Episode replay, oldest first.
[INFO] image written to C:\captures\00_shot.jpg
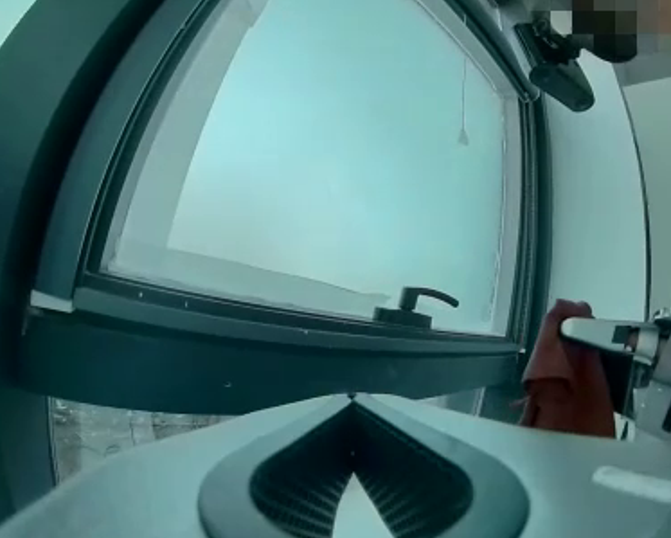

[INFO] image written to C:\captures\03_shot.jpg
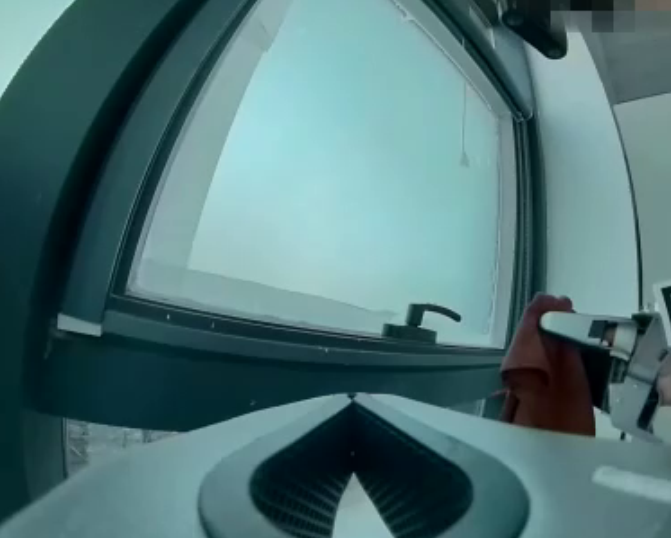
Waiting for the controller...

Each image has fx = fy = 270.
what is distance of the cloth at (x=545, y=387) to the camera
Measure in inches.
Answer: 9.0 inches
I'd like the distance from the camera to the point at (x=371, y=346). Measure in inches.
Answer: 12.8 inches
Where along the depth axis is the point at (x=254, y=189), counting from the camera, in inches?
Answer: 12.3 inches
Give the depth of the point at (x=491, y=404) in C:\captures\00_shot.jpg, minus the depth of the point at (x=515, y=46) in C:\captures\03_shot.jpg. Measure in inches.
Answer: -6.6 inches
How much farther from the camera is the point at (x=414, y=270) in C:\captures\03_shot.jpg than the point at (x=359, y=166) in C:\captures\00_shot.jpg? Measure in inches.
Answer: 3.3 inches
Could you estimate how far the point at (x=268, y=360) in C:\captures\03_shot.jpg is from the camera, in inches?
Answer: 9.4 inches
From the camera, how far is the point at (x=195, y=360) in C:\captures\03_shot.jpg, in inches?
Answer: 8.1 inches
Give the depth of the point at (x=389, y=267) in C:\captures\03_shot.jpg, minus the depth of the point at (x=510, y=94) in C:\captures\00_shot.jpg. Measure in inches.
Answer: -8.9 inches
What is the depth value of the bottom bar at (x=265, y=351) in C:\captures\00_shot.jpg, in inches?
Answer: 9.8 inches
